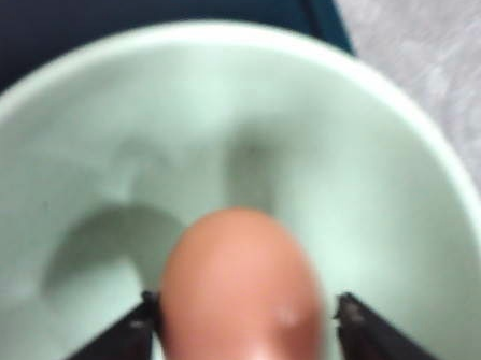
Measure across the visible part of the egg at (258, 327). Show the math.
Real size ≈ 3.7 cm
Opposite edges: (161, 327), (322, 327)
Apparent size = 322 - 161 = 161 px
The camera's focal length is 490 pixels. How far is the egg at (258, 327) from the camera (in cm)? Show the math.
Depth = focal length · real size / apparent size = 490 · 3.7 / 161 = 11.3 cm
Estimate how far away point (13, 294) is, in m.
0.125
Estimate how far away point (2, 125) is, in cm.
8.7
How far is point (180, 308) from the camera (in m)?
0.109
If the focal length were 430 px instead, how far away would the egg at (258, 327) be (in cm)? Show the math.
Depth = focal length · real size / apparent size = 430 · 3.7 / 161 = 9.9 cm
